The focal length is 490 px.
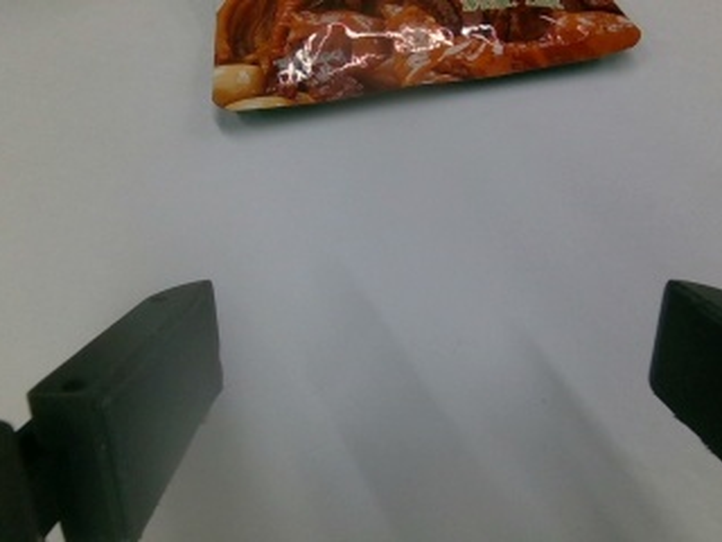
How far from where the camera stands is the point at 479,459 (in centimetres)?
11.9

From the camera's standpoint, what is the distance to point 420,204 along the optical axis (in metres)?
0.158

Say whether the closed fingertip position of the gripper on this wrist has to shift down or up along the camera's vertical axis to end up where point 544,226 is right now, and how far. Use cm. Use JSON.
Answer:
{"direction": "up", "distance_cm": 2.0}

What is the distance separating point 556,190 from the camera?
154 mm

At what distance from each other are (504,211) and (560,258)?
0.023 m

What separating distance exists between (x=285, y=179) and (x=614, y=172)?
0.109 metres

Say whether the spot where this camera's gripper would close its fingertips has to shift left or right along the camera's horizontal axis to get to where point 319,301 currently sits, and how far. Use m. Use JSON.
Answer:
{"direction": "left", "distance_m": 0.027}

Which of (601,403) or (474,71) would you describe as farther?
(474,71)

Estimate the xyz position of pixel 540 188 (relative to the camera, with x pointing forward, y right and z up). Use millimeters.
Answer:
(155, 58, 27)

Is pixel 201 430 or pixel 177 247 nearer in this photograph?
pixel 201 430

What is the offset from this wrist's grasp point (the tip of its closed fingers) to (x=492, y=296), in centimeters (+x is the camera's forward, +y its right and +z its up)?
(2.8, 2.3, -0.1)

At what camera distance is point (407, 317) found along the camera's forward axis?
0.458ft

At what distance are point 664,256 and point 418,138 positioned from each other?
8.7 centimetres

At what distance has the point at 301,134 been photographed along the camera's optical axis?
178mm

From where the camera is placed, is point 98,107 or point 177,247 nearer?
point 177,247

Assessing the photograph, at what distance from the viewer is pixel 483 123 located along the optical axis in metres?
0.171

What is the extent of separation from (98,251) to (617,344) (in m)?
0.161

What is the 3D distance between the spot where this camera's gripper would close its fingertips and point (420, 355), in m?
0.028

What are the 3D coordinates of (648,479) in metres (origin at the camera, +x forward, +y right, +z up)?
(0.113, 0.069, -0.050)

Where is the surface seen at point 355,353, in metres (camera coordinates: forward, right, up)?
(0.136, -0.001, -0.023)

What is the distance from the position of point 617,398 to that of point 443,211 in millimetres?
73

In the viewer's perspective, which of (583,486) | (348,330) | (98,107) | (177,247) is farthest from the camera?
(98,107)

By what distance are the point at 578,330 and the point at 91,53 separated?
223 mm

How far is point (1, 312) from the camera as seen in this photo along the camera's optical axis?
0.158 metres

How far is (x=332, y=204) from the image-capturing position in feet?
0.531

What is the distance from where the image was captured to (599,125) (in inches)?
6.51

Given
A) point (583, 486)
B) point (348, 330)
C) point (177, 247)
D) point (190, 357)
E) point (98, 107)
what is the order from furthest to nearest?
point (98, 107)
point (177, 247)
point (348, 330)
point (583, 486)
point (190, 357)
